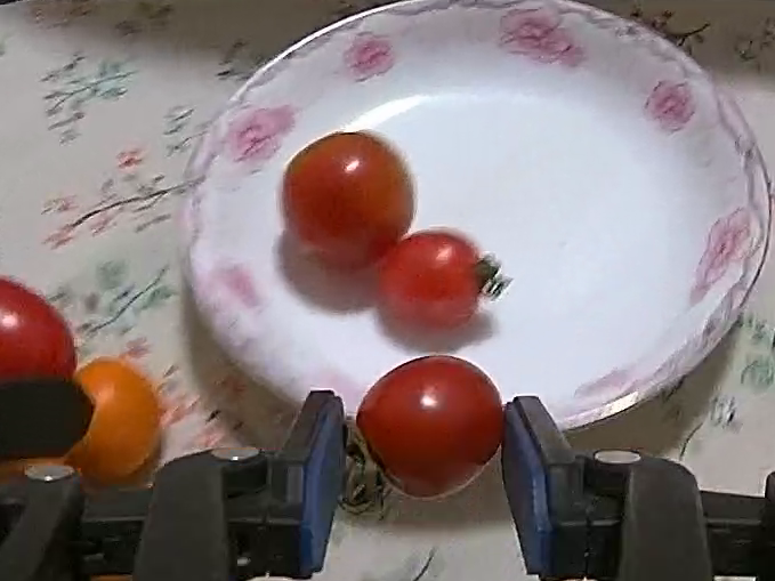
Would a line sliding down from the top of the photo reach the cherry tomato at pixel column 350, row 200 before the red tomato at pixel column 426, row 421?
yes
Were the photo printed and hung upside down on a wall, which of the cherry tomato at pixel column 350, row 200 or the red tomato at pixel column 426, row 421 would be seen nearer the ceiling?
the red tomato
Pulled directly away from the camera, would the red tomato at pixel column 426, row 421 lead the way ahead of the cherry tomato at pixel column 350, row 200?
no
